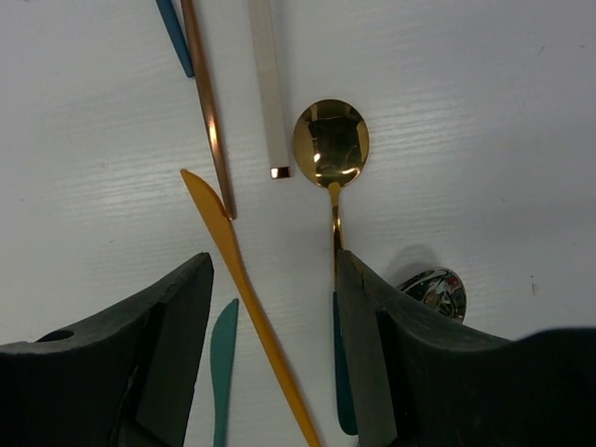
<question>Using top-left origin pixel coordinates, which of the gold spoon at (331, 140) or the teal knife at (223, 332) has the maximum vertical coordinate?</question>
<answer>the teal knife</answer>
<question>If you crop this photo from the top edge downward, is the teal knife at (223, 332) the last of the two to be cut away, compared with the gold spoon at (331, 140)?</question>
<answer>yes</answer>
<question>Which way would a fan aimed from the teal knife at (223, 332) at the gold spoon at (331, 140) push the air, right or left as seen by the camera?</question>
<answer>right</answer>
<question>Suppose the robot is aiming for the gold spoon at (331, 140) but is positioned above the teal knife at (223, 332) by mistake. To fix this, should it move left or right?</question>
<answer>right</answer>
